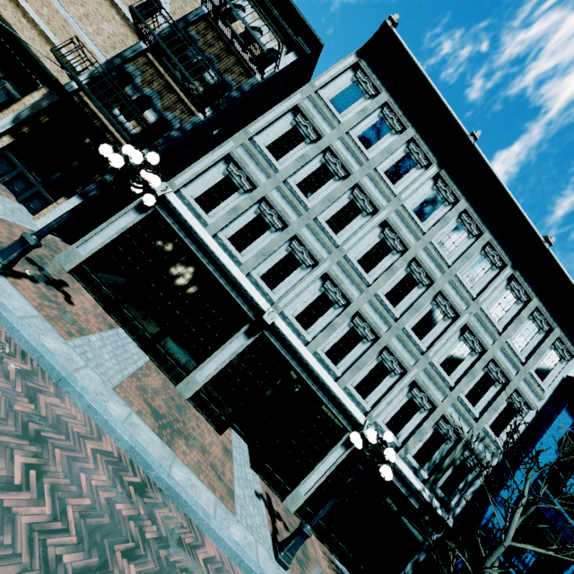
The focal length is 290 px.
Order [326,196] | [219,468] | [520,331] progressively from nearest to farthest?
[219,468], [326,196], [520,331]

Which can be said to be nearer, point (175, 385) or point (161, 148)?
point (175, 385)

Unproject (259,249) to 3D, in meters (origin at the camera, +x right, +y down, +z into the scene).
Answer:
(-0.91, -1.23, 9.52)

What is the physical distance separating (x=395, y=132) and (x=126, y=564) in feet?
43.4

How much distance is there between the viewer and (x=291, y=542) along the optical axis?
6293 mm

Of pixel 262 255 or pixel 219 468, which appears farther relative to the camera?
pixel 262 255

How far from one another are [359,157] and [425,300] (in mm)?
5711

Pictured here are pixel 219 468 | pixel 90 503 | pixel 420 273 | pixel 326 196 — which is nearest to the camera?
pixel 90 503

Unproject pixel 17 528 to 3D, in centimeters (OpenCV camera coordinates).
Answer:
(-262, 235, 279)

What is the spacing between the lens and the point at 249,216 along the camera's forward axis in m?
9.47

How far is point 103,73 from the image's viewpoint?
9.52 metres

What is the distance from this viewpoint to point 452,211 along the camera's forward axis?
10.9 m

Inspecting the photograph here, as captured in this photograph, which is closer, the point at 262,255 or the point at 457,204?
the point at 262,255

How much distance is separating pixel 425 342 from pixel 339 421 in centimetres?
431

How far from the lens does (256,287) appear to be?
30.9 ft

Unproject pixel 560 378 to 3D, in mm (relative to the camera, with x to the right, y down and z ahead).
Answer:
(11285, 3762, 11859)

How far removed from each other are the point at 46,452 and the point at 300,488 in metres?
7.87

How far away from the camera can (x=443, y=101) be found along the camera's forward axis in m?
10.4

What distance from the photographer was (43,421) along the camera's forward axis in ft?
13.0

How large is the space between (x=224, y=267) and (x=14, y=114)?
804 centimetres

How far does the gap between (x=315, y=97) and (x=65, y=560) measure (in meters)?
12.2

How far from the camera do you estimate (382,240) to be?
1048 cm

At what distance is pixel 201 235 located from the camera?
873 cm
